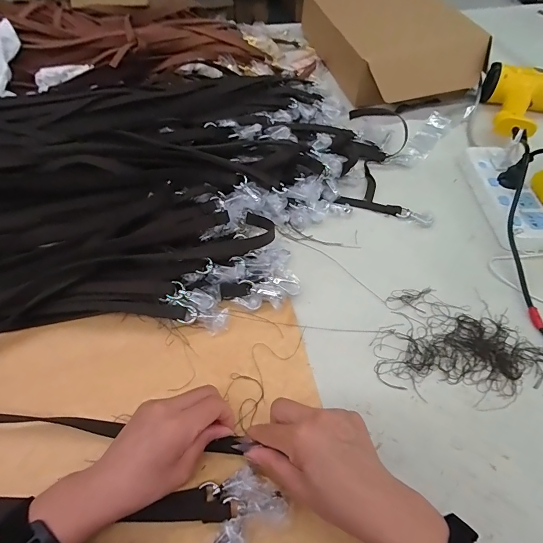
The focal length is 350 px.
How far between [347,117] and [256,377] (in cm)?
51.5

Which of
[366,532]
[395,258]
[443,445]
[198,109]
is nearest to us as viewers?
[366,532]

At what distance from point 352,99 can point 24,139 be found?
0.573m

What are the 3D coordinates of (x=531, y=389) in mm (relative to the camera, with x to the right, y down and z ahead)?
(281, 127, 365)

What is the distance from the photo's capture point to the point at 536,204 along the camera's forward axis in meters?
0.501

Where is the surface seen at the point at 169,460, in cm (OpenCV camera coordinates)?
(-8.1, 15.1, 28.1)

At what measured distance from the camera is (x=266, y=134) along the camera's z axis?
55.2 centimetres

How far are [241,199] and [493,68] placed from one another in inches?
23.15

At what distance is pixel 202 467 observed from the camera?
32.9cm

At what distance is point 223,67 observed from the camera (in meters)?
0.693

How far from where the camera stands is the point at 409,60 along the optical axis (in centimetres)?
64.0

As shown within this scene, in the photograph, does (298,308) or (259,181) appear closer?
(298,308)

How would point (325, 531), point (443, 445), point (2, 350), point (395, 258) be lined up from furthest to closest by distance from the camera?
point (395, 258) > point (2, 350) > point (443, 445) > point (325, 531)

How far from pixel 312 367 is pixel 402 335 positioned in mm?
114

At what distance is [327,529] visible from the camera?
0.960 ft

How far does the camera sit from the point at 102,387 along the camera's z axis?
1.217 ft

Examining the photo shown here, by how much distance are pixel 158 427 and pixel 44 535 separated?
9.5 centimetres

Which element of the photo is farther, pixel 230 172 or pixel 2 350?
pixel 230 172

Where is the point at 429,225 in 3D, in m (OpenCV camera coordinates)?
(0.232, -0.067, 0.507)

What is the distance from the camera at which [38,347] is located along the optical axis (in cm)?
40.2

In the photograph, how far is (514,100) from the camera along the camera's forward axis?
64.1 centimetres

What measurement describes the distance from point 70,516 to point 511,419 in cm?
40.5
